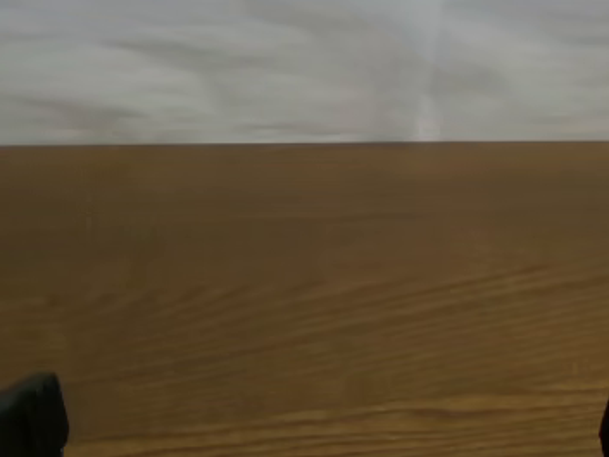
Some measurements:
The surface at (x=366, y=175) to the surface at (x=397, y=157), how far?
6.0 cm
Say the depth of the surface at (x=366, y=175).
58.4 cm
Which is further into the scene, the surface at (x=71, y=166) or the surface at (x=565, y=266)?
The surface at (x=71, y=166)
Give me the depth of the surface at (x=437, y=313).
40.0 cm
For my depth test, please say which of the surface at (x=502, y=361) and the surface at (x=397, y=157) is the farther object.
The surface at (x=397, y=157)
